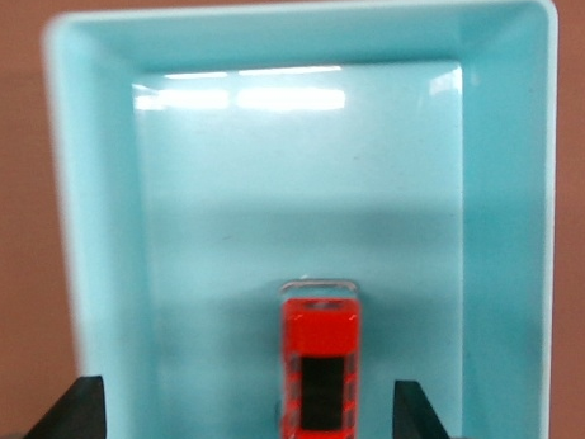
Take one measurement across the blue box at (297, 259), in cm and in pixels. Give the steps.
Real size ≈ 24.2 cm
Opposite edges: (69, 271), (552, 247)
Size in the image = √((552 − 69)² + (271 − 247)²) = 484 px
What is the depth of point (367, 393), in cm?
35.6
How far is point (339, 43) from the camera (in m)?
0.279
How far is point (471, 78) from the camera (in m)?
0.313
